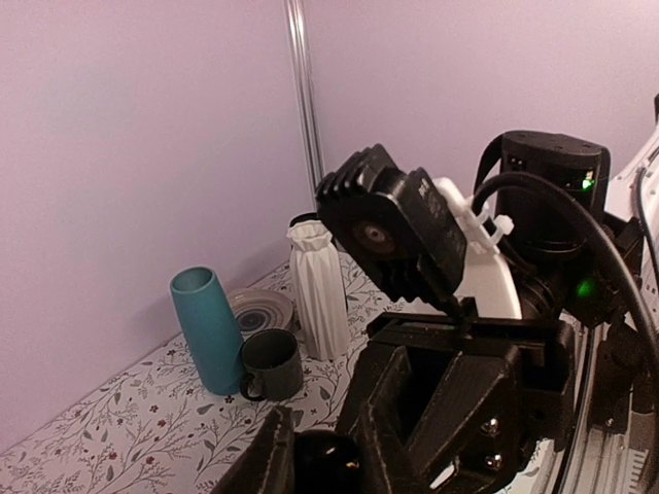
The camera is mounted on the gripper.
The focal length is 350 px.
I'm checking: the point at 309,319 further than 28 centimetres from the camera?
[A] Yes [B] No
[A]
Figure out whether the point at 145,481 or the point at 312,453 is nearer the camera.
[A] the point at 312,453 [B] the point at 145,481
[A]
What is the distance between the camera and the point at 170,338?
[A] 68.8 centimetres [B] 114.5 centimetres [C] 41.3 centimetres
[A]
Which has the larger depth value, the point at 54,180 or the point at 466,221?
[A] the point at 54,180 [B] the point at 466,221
[A]
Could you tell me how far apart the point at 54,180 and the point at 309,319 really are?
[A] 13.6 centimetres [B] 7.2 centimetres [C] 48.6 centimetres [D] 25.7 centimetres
[C]
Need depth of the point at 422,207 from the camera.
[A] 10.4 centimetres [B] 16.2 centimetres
[A]
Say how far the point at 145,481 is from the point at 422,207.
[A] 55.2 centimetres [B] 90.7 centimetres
[A]
